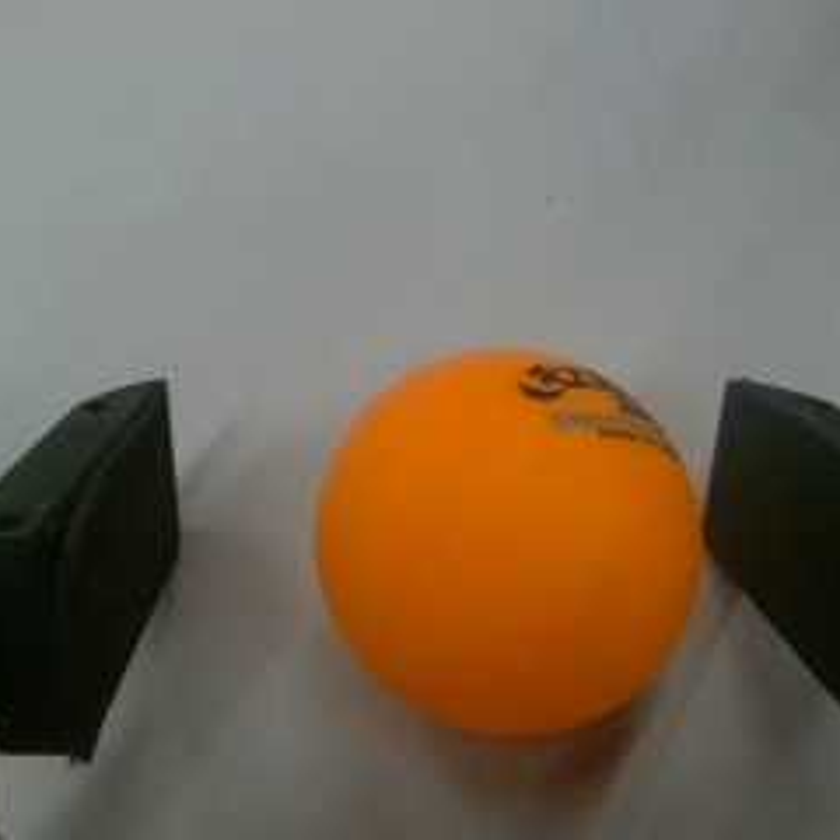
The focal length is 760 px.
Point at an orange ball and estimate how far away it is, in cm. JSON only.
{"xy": [509, 547], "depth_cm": 6.4}
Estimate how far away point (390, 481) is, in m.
0.070
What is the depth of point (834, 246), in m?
0.125
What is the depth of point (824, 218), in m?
0.128
